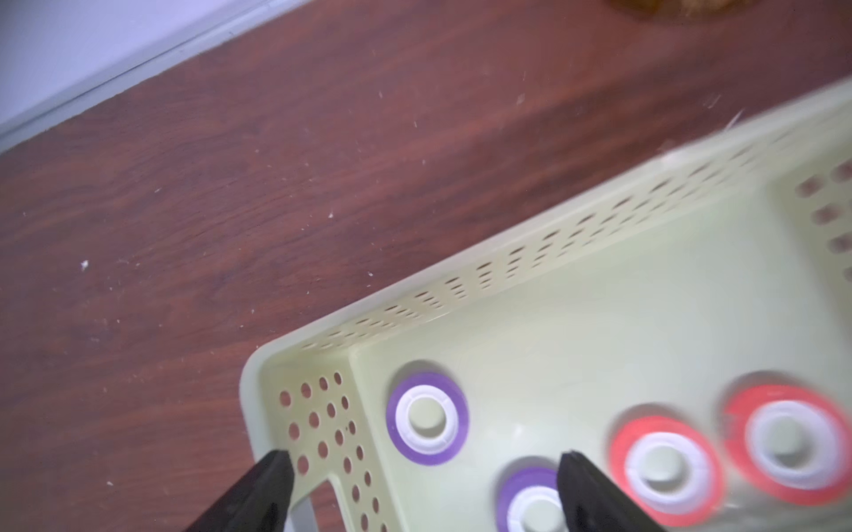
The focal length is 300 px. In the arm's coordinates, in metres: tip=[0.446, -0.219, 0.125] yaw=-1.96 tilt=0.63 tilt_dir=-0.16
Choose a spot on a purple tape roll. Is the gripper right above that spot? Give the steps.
Purple tape roll: pixel (424, 385)
Where the gripper would land: (452, 396)
Error right in the picture ≈ -0.017 m
Error up in the picture ≈ 0.006 m
Picture right, in the arm's axes = (cos(yaw), sin(yaw)) = (cos(-1.96), sin(-1.96)) = (-0.379, -0.925)
Picture up, in the arm's axes = (-sin(yaw), cos(yaw)) = (0.925, -0.379)
Move = error right × picture right + error up × picture up = -0.017 × (-0.379, -0.925) + 0.006 × (0.925, -0.379) = (0.012, 0.013) m
New position = tip + move = (0.446, -0.219) + (0.012, 0.013) = (0.458, -0.206) m
Length of the move = √(0.012² + 0.013²) = 0.018 m
Lined up (within 0.02 m)? 0.018 < 0.02, so yes
